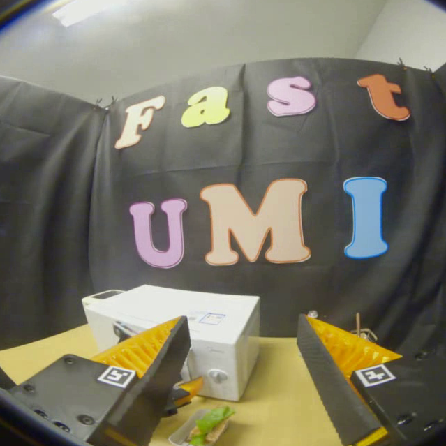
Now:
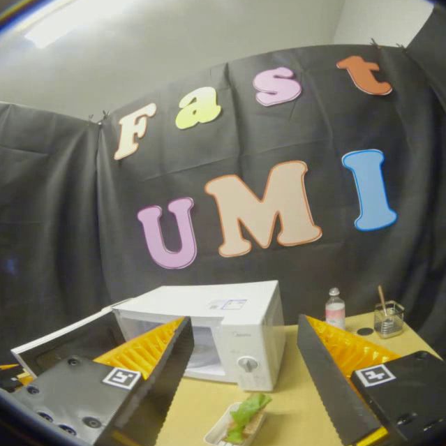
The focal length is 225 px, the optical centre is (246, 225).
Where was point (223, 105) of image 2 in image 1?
[232, 108]
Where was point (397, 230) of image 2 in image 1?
[385, 261]
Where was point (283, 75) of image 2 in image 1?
[300, 85]
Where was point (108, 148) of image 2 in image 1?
[111, 135]
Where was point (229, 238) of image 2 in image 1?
[218, 247]
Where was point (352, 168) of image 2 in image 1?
[352, 194]
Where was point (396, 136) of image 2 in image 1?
[403, 166]
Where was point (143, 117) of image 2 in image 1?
[150, 109]
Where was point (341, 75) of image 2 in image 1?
[360, 93]
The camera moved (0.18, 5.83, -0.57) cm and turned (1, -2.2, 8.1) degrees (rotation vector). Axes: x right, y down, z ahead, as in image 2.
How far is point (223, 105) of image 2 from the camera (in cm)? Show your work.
Same point in image 1: (232, 108)
Lens distortion: too large to triangulate
Estimated depth ≈ 79.2 cm
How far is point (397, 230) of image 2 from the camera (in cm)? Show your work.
Same point in image 1: (385, 261)
Lens distortion: too large to triangulate
Estimated depth ≈ 62.4 cm
